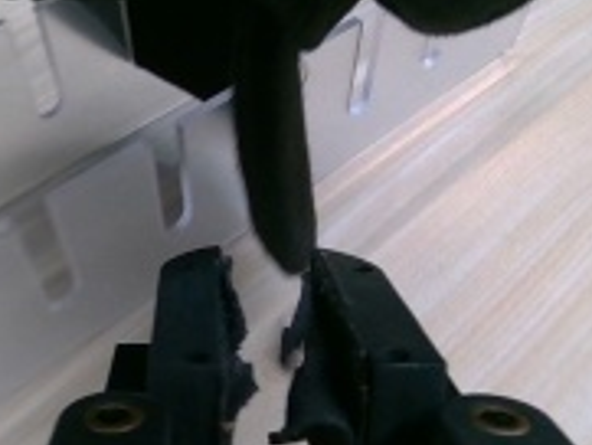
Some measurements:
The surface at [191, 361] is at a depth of 3.2 in.
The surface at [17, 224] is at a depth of 6.0 in.
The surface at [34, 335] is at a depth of 7.1 in.
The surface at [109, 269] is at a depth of 7.4 in.
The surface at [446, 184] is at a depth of 10.7 in.
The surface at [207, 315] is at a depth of 3.6 in.
